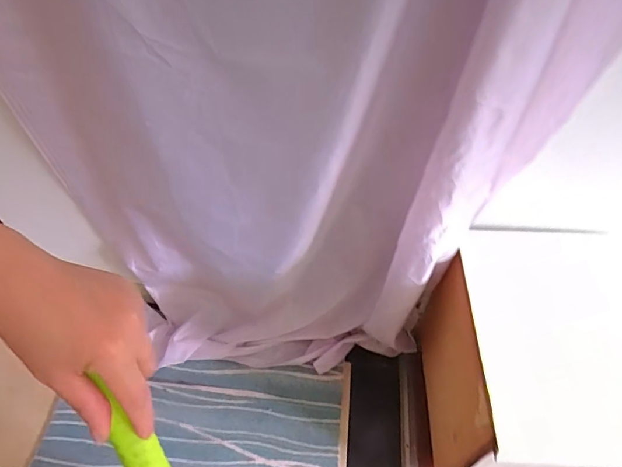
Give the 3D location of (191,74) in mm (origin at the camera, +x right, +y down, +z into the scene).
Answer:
(-194, -251, 768)

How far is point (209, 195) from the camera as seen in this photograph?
0.96m

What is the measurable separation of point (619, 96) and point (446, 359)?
2.500ft

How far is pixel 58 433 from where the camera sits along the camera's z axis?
1156 mm

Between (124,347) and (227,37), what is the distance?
78.0 cm

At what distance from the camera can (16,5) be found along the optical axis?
74.4 cm

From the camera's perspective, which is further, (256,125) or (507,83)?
(256,125)

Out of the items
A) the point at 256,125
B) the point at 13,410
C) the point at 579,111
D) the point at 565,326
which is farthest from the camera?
the point at 13,410

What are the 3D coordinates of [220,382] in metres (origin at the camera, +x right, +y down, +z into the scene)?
(-0.252, 0.417, 1.244)

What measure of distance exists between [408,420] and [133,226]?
854mm

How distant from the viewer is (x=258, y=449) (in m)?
1.12

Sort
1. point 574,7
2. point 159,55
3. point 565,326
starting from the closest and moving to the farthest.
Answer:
point 574,7, point 159,55, point 565,326

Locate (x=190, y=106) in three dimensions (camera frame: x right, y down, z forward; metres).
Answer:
(-0.210, -0.216, 0.822)

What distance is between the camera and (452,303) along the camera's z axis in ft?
3.46

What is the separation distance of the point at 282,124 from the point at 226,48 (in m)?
0.26

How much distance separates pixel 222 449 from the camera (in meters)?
1.12

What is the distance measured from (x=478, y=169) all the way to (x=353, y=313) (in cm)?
57.1

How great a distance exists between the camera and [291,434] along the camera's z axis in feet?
3.76

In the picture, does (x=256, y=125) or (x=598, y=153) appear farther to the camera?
(x=598, y=153)

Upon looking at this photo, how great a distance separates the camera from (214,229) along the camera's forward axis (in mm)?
1017

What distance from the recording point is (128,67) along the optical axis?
2.580ft

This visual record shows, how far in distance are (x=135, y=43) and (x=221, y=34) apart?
0.689 ft

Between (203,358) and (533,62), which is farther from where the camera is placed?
(203,358)
